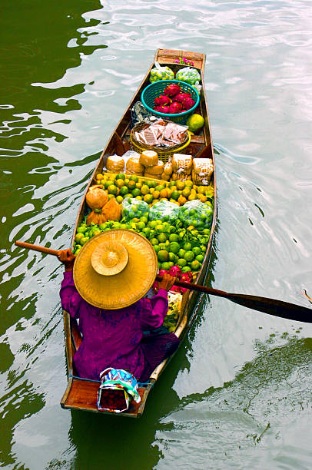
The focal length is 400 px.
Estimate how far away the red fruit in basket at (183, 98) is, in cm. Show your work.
Endpoints: (174, 100), (189, 94)
True size ~ 24.9 cm
Size in pixels = sqrt((189 - 174)**2 + (100 - 94)**2) = 16 px
Distance from the camera = focal length * true size / size in pixels = 400 * 24.9 / 16 = 622.5 cm
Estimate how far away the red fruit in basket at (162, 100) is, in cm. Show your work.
Endpoints: (154, 100), (170, 100)
True size ~ 25.0 cm
Size in pixels = 170 - 154 = 16 px
Distance from the camera = focal length * true size / size in pixels = 400 * 25.0 / 16 = 625.0 cm
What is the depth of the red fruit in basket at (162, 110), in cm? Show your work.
Endpoints: (153, 108), (168, 110)
True size ~ 22.9 cm
Size in pixels = sqrt((168 - 153)**2 + (110 - 108)**2) = 15 px
Distance from the camera = focal length * true size / size in pixels = 400 * 22.9 / 15 = 610.7 cm
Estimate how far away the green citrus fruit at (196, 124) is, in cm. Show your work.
Endpoints: (195, 113), (195, 132)
True size ~ 29.0 cm
Size in pixels = 132 - 113 = 19 px
Distance from the camera = focal length * true size / size in pixels = 400 * 29.0 / 19 = 610.5 cm
